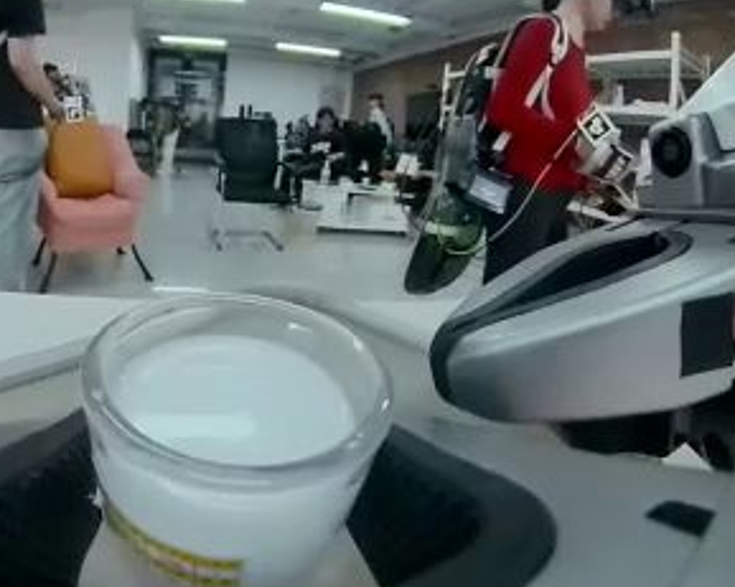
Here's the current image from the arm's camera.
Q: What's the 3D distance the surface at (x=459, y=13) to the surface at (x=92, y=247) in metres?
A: 5.29
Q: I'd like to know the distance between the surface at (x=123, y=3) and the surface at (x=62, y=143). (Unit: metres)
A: 3.64
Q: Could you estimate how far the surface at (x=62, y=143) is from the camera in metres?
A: 1.47
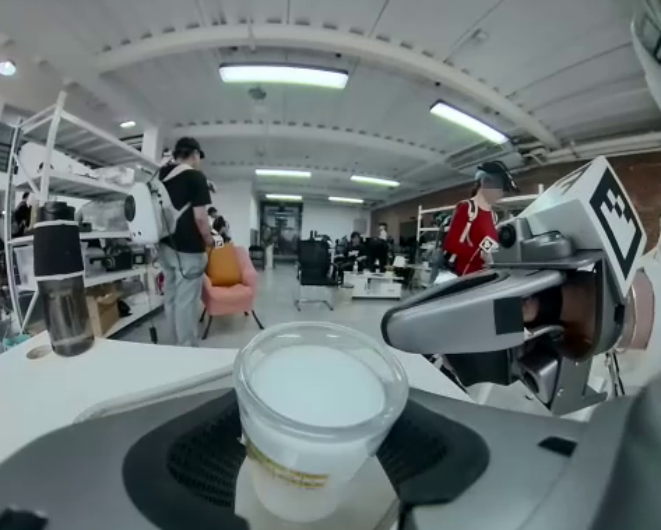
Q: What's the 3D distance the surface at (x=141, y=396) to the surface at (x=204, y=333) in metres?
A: 1.95
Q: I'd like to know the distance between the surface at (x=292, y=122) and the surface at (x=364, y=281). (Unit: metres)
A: 2.95
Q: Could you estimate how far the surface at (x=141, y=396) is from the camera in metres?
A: 0.16
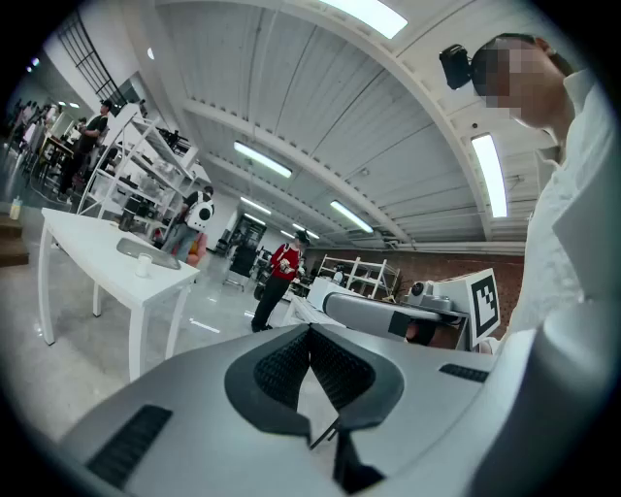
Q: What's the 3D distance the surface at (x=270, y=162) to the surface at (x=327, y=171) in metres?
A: 1.05
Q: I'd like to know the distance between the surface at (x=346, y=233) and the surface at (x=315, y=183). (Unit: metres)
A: 2.23
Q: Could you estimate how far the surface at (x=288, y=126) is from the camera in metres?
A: 1.87
